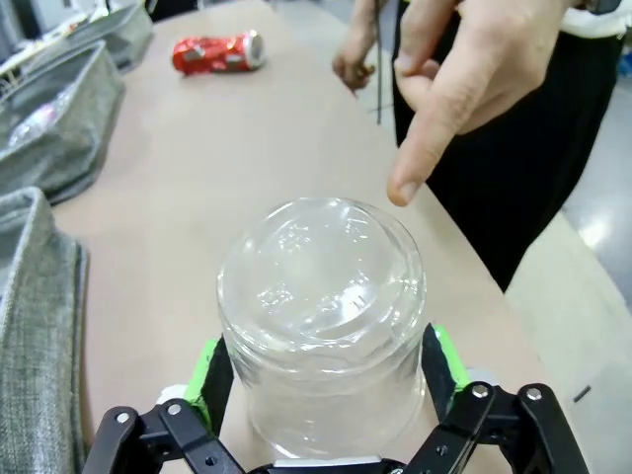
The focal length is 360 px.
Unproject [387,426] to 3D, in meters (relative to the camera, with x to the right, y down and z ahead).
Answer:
(0.033, 0.081, 0.146)

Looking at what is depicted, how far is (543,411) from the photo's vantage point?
78 mm

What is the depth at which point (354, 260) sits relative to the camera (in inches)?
4.80

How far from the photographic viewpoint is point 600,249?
1.152 meters

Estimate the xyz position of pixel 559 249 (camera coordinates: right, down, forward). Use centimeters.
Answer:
(95.7, 1.4, 118.8)

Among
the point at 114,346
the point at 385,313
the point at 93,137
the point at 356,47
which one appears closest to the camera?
the point at 385,313

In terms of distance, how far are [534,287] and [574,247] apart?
0.310m

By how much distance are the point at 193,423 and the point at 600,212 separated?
1779 mm

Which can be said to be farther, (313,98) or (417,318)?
(313,98)

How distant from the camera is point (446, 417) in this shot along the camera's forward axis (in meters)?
0.084

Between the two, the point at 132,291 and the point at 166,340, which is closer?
the point at 166,340

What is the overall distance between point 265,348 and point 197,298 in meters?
0.131

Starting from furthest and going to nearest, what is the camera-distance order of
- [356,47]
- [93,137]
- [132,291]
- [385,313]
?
1. [356,47]
2. [93,137]
3. [132,291]
4. [385,313]

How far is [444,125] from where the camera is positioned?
0.146m

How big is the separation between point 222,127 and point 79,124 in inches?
6.13

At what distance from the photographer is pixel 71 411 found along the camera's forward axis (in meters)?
0.163

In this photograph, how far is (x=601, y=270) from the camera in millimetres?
1099

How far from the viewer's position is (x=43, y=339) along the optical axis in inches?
6.48

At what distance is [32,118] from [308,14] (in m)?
3.463

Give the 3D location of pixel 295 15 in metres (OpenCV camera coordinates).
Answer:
(-0.180, -2.274, 3.075)

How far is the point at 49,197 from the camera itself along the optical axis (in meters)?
0.301

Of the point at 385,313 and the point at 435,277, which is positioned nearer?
the point at 385,313
